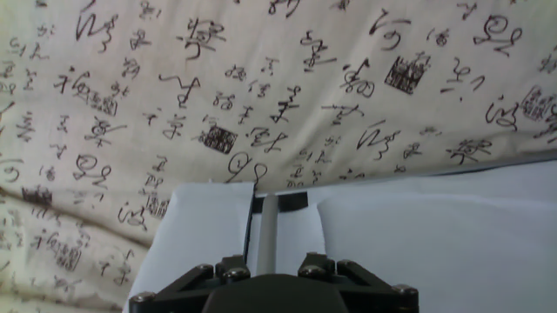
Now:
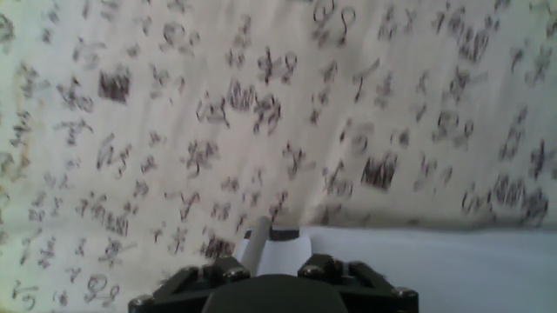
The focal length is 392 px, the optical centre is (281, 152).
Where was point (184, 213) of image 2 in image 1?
[182, 99]
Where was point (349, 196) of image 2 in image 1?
[369, 96]
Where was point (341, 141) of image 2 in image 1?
[371, 34]
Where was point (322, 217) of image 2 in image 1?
[335, 115]
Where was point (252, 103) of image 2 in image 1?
out of view
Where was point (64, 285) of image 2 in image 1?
[51, 161]
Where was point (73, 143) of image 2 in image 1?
[44, 4]
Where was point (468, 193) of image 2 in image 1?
[494, 104]
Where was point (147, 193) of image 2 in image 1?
[138, 73]
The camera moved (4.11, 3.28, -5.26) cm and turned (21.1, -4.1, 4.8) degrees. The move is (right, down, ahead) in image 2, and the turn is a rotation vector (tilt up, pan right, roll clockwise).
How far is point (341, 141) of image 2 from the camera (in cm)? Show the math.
Match in image 1: (371, 34)
Lens distortion: small
Corrected for the turn = (371, 34) rotated by (-21.1, 4.1, -4.8) degrees = (393, 173)
Parallax in x = 393 − 341 = 52 px
Pixels from centre = 393 − 281 = 112 px
Depth = (focal length × move right − pixels from centre × move ahead) ÷ parallax = (392 × 4.11 − 112 × (-5.26)) ÷ 52 = (1611.12 − (-589.12)) ÷ 52 = 2200.24 ÷ 52 = 42.3 cm
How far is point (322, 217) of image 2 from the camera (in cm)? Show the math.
Match in image 1: (335, 115)
Lens distortion: small
Corrected for the turn = (335, 115) rotated by (-21.1, 4.1, -4.8) degrees = (369, 257)
Parallax in x = 369 − 322 = 47 px
Pixels from centre = 369 − 281 = 88 px
Depth = (focal length × move right − pixels from centre × move ahead) ÷ parallax = (392 × 4.11 − 88 × (-5.26)) ÷ 47 = (1611.12 − (-462.88)) ÷ 47 = 2074 ÷ 47 = 44.1 cm
